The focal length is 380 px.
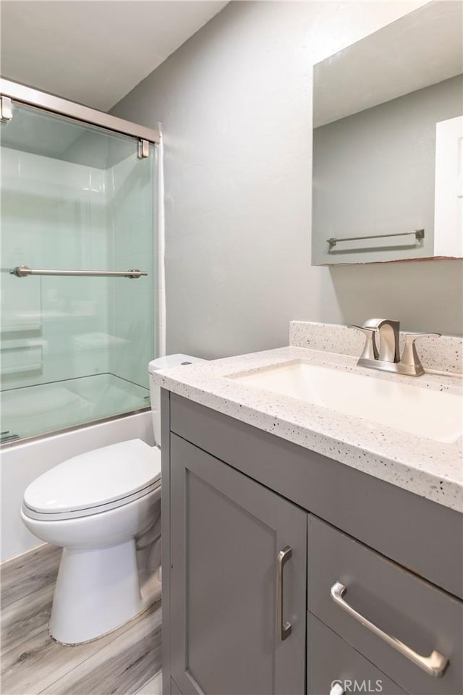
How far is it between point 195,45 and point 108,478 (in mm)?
1792

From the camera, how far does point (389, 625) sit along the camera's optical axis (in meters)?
0.47

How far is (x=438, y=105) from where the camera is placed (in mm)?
890

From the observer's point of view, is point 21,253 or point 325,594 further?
point 21,253

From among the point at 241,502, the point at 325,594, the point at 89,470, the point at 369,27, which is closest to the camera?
the point at 325,594

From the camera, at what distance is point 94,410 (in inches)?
75.9

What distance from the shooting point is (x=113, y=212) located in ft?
6.82

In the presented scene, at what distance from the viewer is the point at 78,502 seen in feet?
3.64

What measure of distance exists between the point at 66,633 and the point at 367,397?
1.16 m

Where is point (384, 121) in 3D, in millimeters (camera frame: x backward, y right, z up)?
(-992, 404, 595)

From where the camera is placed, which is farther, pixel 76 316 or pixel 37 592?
pixel 76 316

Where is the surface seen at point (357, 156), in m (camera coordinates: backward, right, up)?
(-1.05, 0.35, 0.54)

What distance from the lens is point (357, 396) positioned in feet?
3.14

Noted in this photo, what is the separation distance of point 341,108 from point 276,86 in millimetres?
328

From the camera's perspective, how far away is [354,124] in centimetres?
105

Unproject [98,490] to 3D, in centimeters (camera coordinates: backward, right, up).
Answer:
(-117, -42, -45)

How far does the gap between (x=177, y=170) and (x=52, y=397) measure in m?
1.30

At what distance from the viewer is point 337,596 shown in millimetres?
518

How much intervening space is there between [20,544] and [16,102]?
1809 millimetres

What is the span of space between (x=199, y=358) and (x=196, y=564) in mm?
949

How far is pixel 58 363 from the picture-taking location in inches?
80.4

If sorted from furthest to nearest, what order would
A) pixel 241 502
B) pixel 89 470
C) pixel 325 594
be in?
pixel 89 470, pixel 241 502, pixel 325 594
